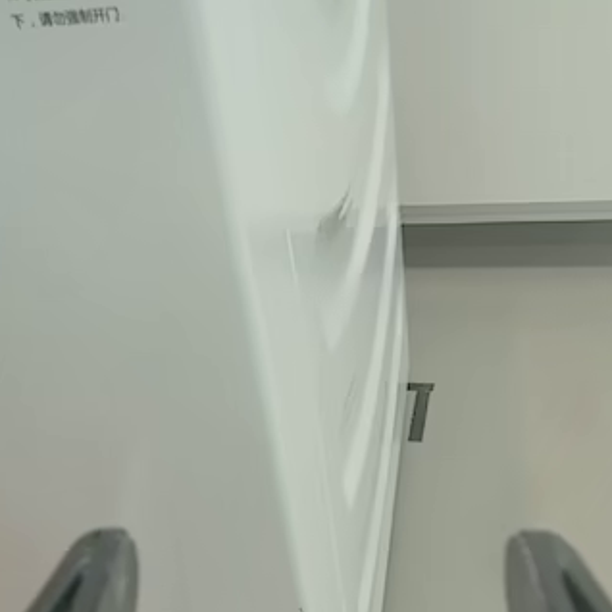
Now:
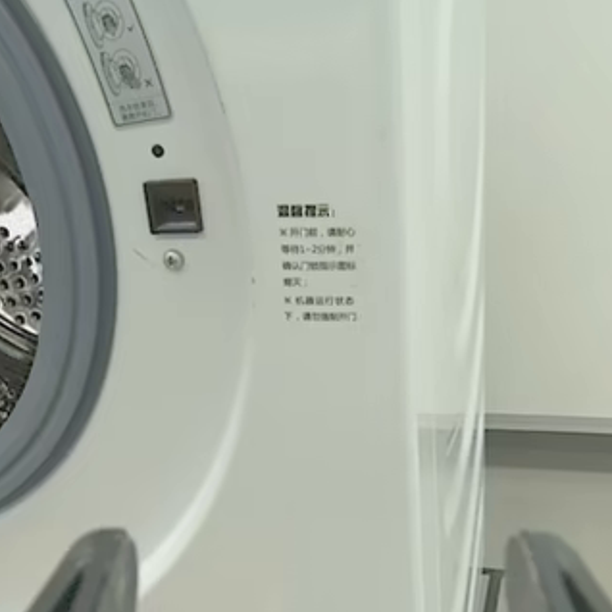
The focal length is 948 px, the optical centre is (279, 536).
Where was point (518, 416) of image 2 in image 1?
[442, 207]
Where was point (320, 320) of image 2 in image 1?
[66, 24]
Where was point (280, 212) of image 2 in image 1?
out of view
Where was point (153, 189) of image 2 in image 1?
out of view
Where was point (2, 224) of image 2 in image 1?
out of view
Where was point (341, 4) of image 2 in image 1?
out of view
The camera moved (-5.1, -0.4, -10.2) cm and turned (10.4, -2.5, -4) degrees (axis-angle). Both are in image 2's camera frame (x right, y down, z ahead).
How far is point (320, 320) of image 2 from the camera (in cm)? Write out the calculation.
Match in image 1: (66, 24)
Lens distortion: small
Corrected for the turn = (66, 24) rotated by (-10.4, 2.5, 4) degrees = (151, 221)
Disparity in x = 151 - 320 = -169 px
Pixels from centre = 151 - 279 = -128 px
Depth = (focal length · move right - pixels from centre · move ahead) / disparity = (948 · (-5.1) - (-128) · (-10.2)) / (-169) = (-4834.8 - 1305.6) / (-169) = -6140.4 / (-169) = 36.3 cm
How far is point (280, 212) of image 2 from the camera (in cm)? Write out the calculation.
Match in image 1: out of view, so can't triangulate
Depth by eye ≈ 34.6 cm
